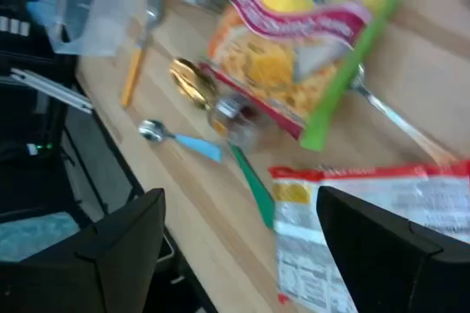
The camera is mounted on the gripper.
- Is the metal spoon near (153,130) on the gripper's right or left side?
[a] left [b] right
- a
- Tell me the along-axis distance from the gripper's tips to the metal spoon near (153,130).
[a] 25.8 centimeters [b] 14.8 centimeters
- a
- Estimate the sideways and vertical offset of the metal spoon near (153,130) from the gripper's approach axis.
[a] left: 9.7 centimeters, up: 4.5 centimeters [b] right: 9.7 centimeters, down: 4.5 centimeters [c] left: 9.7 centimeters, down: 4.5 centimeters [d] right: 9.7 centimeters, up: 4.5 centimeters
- c
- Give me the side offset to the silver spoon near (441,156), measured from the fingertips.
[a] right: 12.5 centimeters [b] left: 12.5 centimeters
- a
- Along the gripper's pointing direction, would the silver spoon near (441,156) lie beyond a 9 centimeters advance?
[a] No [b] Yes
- a
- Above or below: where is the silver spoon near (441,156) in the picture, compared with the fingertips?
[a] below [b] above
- b
